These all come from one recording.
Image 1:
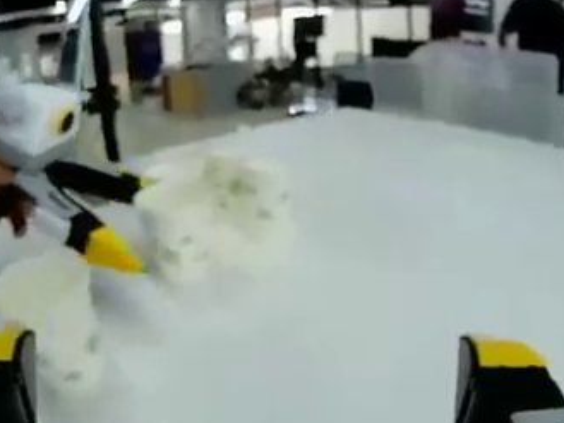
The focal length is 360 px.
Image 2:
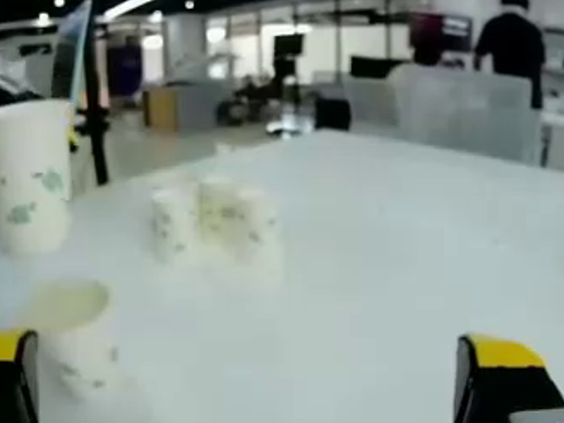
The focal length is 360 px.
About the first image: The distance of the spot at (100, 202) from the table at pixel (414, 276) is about 0.439 m.
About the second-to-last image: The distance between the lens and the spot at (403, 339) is 0.259 m.
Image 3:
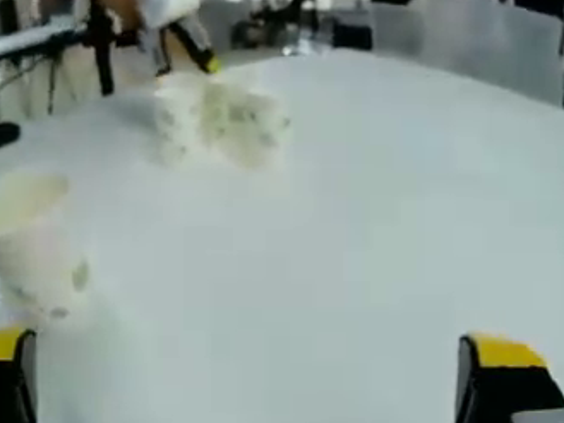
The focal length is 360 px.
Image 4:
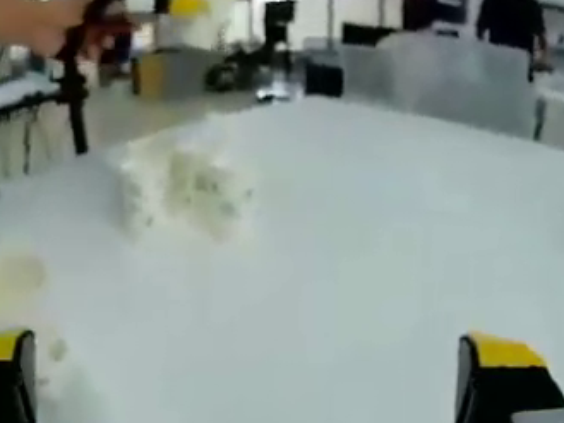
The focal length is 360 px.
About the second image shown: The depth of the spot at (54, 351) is 0.192 m.
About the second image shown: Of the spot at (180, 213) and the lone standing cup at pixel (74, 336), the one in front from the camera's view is the lone standing cup at pixel (74, 336).
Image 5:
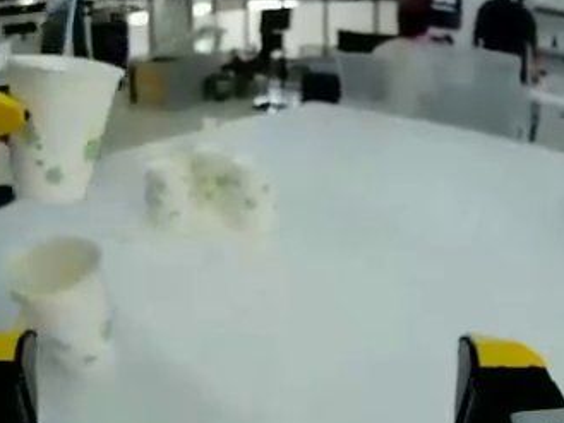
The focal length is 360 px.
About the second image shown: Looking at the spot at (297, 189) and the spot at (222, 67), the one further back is the spot at (222, 67).
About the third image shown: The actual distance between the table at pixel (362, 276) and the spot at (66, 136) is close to 0.457 m.
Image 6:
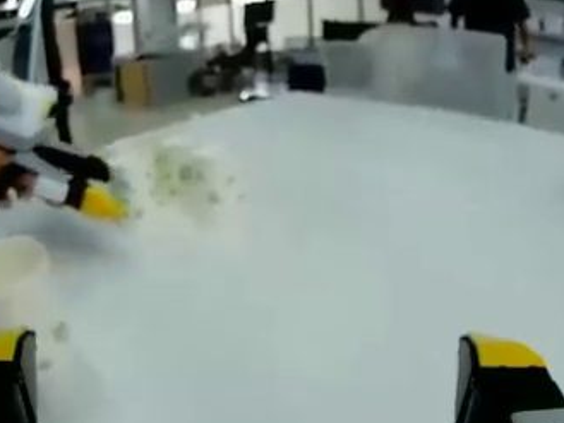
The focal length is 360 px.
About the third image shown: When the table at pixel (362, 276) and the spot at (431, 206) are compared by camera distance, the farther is the spot at (431, 206).
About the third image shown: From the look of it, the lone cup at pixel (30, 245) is 0.151 m from the camera.
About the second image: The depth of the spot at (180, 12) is 4.900 m.
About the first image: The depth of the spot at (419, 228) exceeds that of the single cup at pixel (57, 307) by 0.255 m.
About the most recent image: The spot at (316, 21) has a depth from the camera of 4.962 m.
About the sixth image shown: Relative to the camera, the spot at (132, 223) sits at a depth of 0.412 m.
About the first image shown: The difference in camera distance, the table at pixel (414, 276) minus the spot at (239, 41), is -4.775 m.
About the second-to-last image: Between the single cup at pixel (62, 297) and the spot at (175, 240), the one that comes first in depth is the single cup at pixel (62, 297).
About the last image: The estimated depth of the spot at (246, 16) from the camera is 4.444 m.
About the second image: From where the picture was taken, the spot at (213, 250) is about 0.453 m away.
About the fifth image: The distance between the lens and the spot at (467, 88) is 0.994 m.
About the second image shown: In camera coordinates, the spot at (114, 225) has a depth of 0.527 m.
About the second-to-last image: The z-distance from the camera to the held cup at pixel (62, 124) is 0.158 m.
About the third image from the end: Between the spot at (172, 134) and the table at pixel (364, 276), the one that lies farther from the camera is the spot at (172, 134).
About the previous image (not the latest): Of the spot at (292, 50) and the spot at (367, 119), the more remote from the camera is the spot at (292, 50).
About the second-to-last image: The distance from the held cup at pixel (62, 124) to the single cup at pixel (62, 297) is 0.101 m.
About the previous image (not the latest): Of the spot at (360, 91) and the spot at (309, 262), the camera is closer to the spot at (309, 262).
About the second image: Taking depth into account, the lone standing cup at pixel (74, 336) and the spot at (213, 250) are 0.264 m apart.
